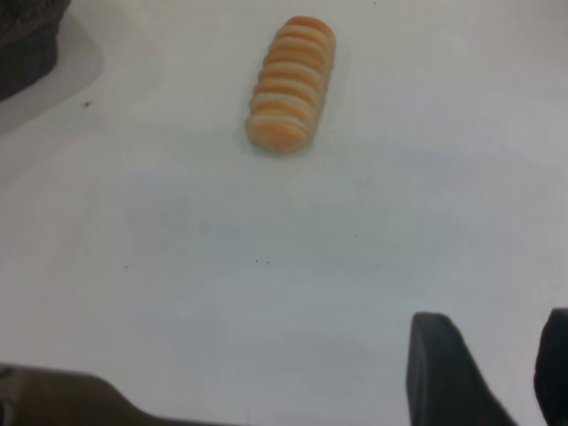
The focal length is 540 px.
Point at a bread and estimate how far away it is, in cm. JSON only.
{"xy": [288, 97], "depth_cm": 46.8}
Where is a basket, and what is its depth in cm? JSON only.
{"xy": [28, 21], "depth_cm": 44.8}
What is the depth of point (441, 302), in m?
0.438
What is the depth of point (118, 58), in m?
0.536
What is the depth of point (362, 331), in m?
0.426
